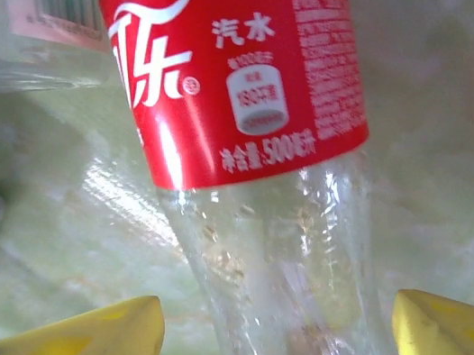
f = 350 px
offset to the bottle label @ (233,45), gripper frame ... left 0.9 cm, then up 6.6 cm, then forward 0.5 cm
